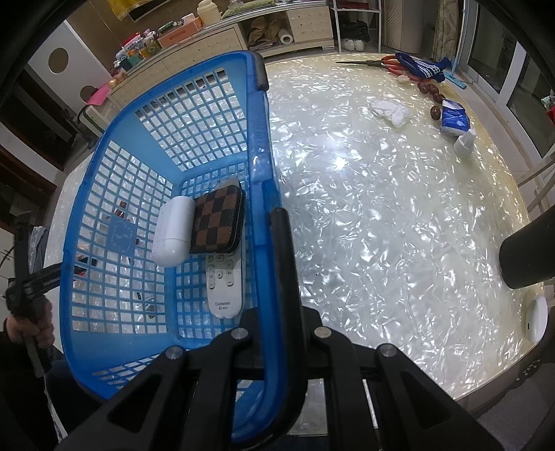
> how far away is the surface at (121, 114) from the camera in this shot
162mm
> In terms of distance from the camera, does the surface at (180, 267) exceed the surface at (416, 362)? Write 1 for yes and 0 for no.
1
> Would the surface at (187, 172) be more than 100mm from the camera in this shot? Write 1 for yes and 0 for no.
1
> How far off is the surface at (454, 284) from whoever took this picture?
159mm
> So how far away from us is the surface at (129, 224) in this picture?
189mm
